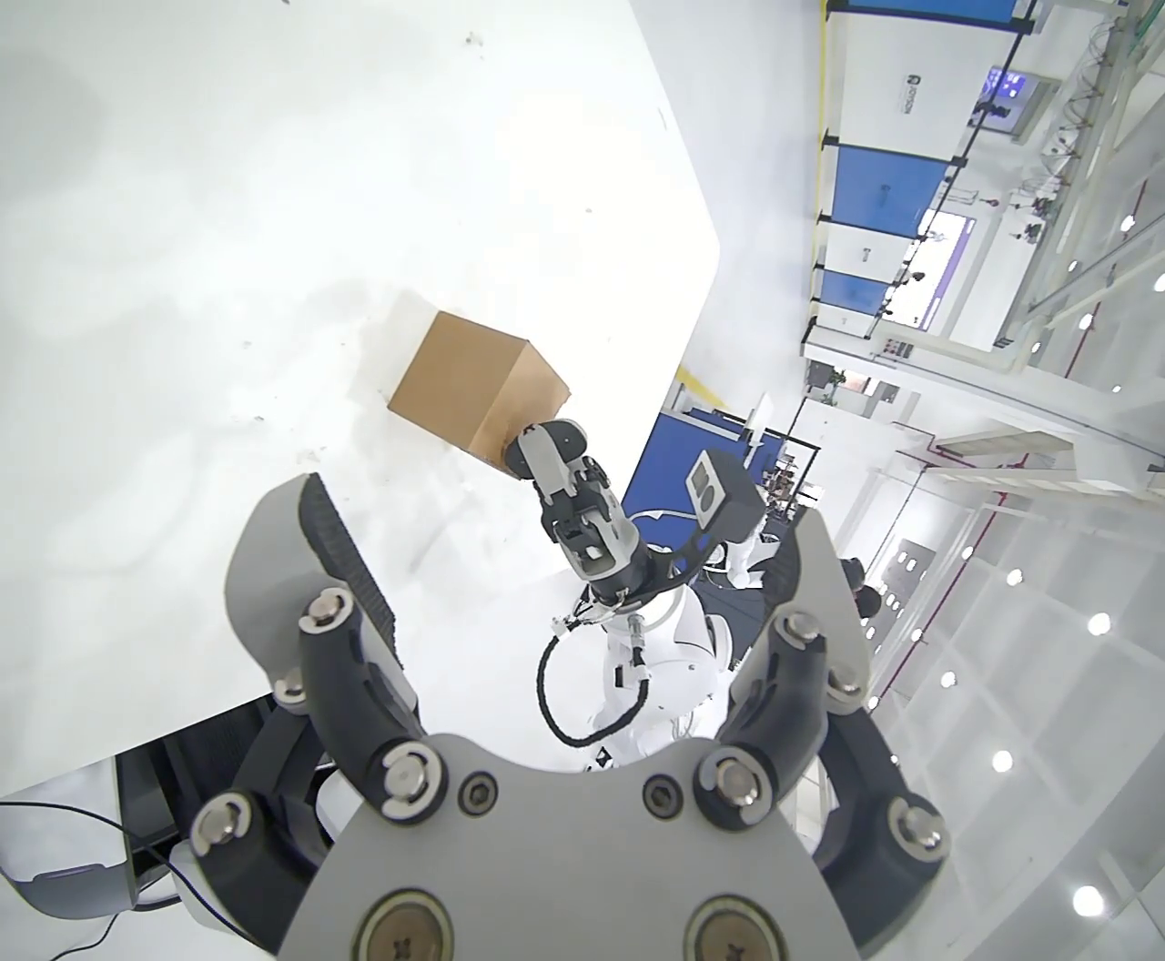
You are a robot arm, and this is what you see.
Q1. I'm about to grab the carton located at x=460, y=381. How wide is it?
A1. 10.1 centimetres

